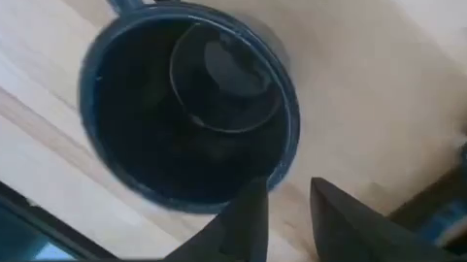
| the black mug at pixel (189, 105) depth value (centimeters) | 23.4 |
| the black mug at pixel (189, 105) left or right of hand | left |
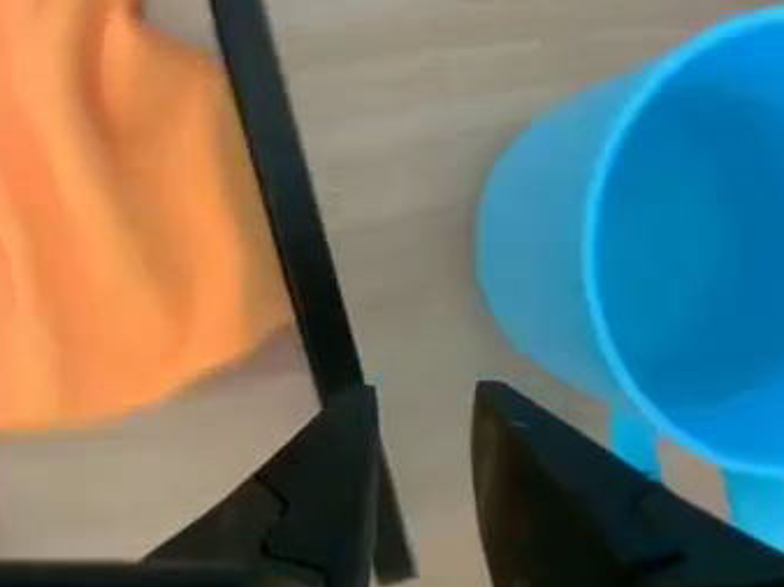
| the mug at pixel (673, 298) depth value (centimeters) | 22.7 |
| the mug at pixel (673, 298) left or right of hand | right |
